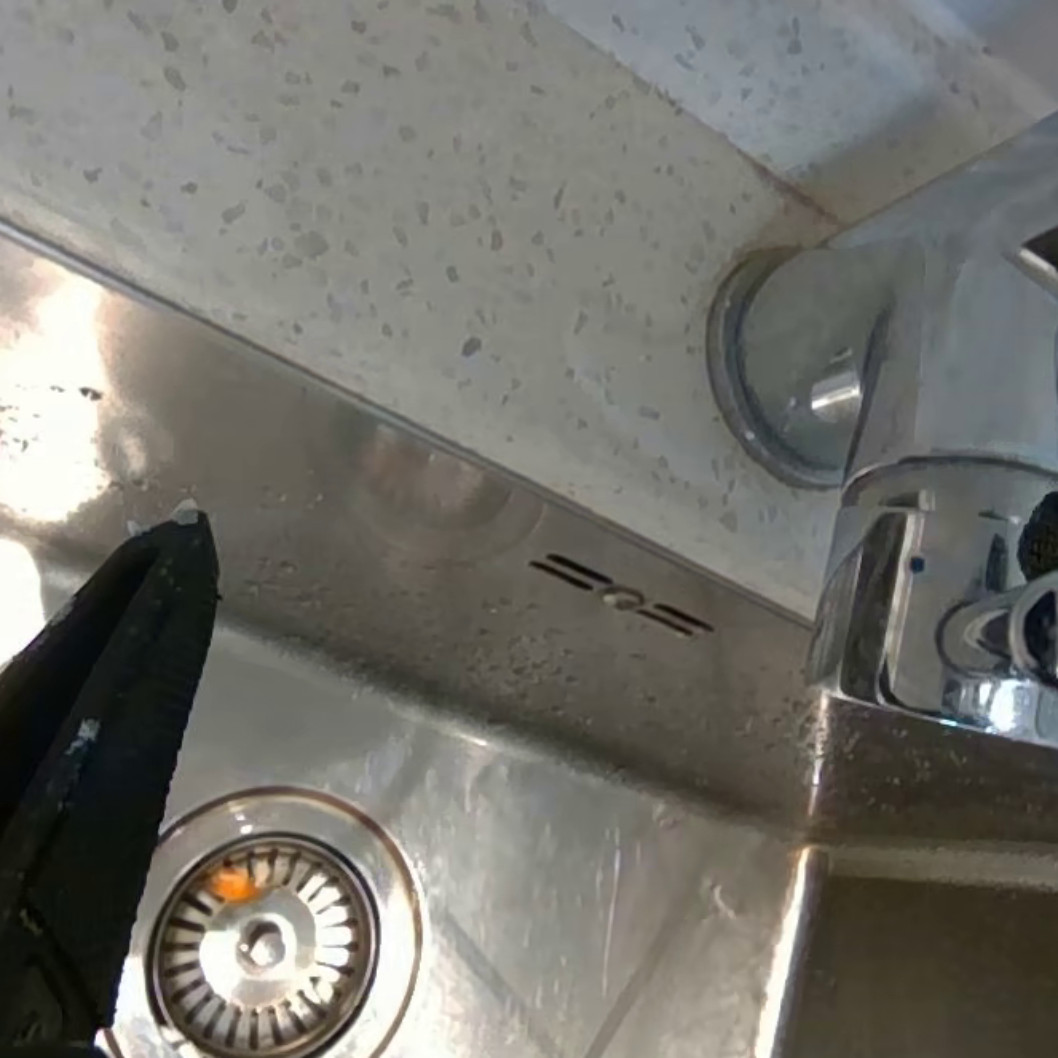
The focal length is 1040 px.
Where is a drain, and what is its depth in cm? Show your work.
Location: (264, 947)
Endpoints: (168, 1017), (362, 888)
Span in the image = √((362 − 168)² + (1017 − 888)²) = 233 px
Actual span ≈ 8.2 cm
Depth = focal length × actual span / span in the image = 1040 × 8.2 / 233 = 36.6 cm
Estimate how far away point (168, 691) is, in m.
0.10
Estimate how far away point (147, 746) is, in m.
0.10
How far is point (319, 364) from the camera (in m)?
0.18
